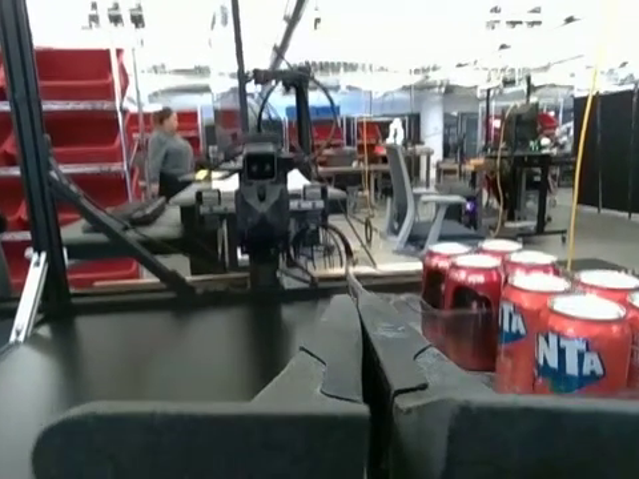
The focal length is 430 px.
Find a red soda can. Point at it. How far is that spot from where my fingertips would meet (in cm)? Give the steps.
Where the fingertips would meet: pixel (347, 317), depth ≈ 10.9 cm
Red soda can: pixel (610, 284), depth ≈ 39.4 cm
Ahead = object depth − fingertip depth = 39.4 − 10.9 = 28.5 cm
Right of the fingertips ≈ 26.9 cm
Down from the fingertips ≈ 1.9 cm
Distance = √(ahead² + right² + down²) = √(28.5² + 26.9² + 1.9²) = 39.2 cm
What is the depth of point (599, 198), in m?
5.725
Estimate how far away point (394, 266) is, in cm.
91.0
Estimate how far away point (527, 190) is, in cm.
497.0
